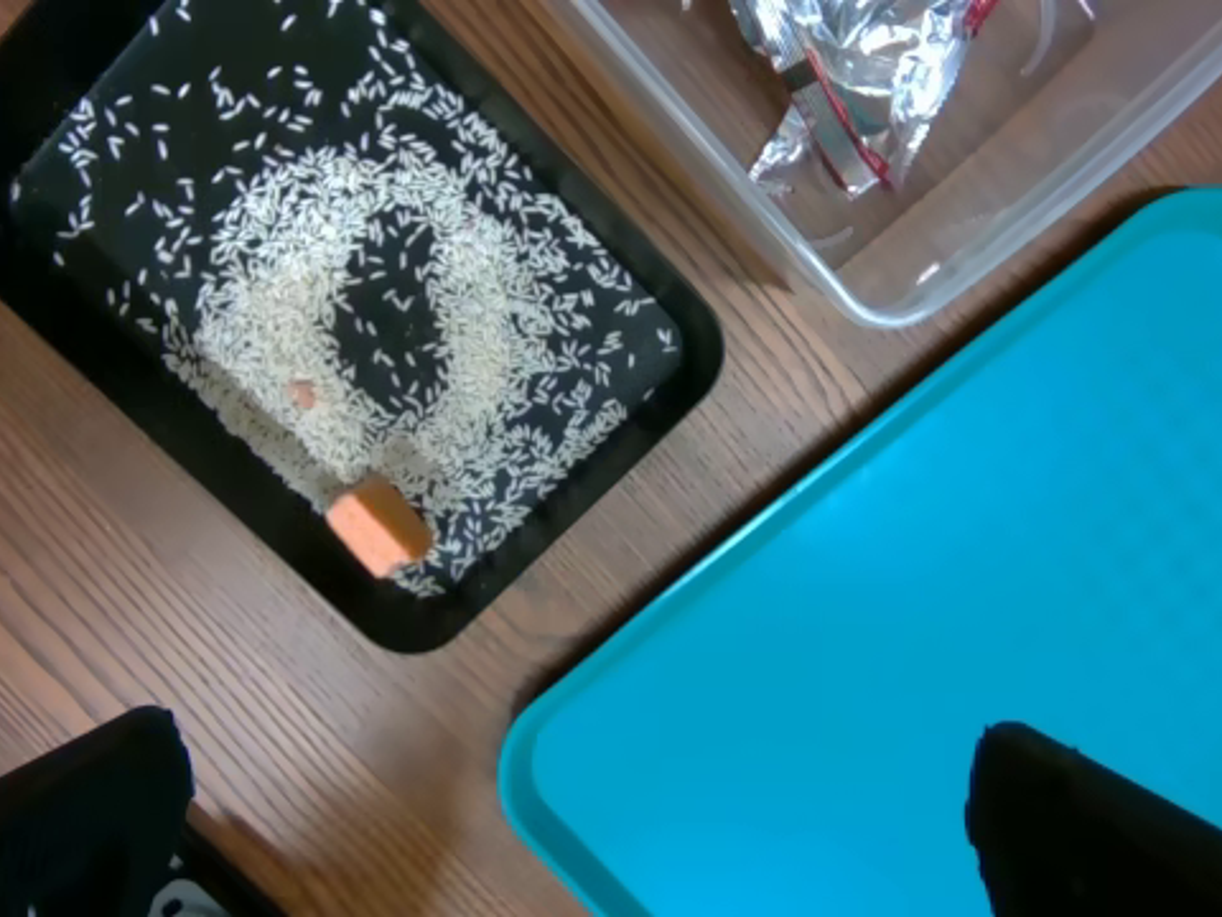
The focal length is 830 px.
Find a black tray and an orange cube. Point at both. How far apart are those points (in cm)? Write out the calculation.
Black tray: pixel (64, 39), depth ≈ 30.5 cm
Orange cube: pixel (378, 523), depth ≈ 32.2 cm
Offset across the image ≈ 21.4 cm
Depth offset = 32.2 - 30.5 = 1.7 cm
Distance = √(offset across the image² + depth offset²) = √(21.4² + 1.7²) = 21.5 cm
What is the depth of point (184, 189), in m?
0.335
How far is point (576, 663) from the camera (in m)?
0.375
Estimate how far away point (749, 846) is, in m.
0.390
